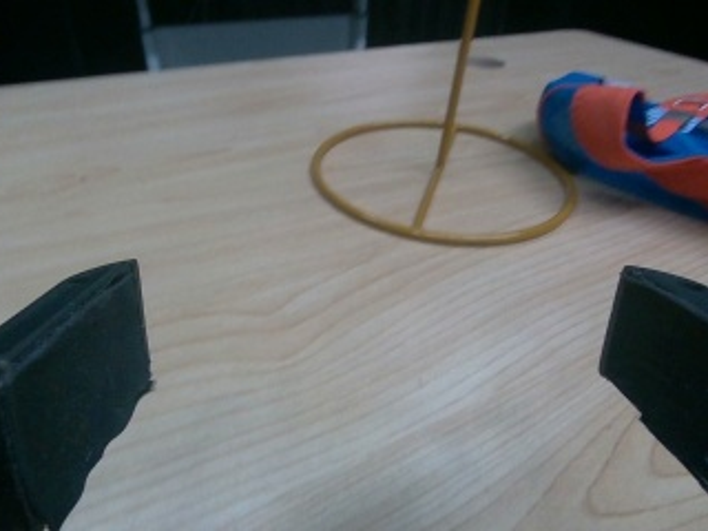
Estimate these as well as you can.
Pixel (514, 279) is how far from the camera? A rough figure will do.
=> 23 centimetres
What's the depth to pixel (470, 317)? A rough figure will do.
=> 20 centimetres
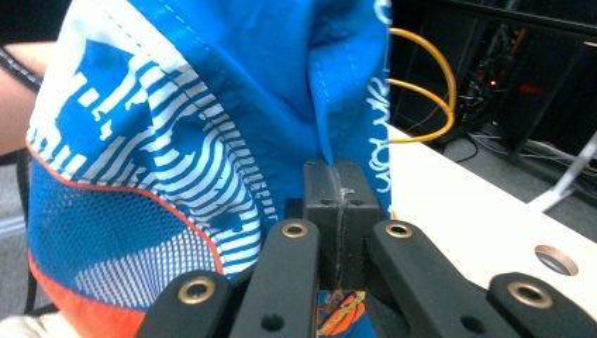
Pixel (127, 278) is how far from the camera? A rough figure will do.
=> 13 centimetres
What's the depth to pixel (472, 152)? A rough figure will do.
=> 177 centimetres
